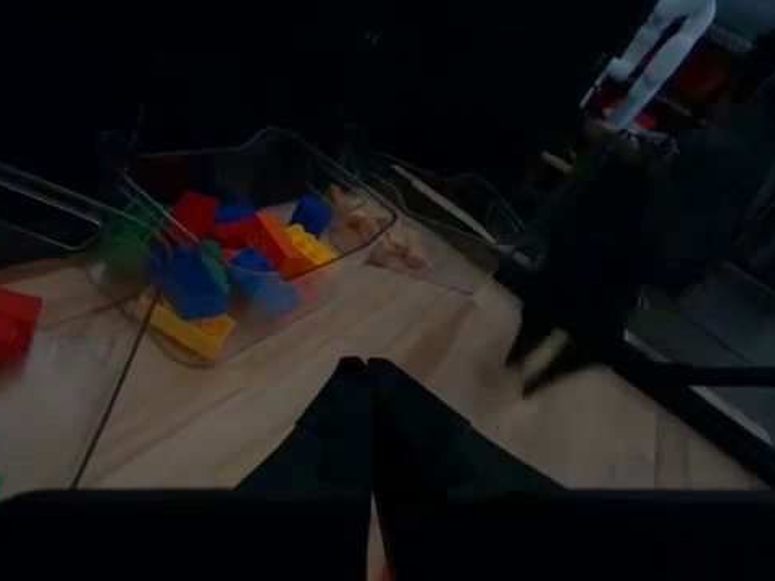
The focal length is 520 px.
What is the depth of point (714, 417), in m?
0.740
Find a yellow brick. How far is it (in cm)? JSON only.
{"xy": [312, 249], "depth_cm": 52.0}
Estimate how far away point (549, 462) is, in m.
0.515
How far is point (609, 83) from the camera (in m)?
2.733
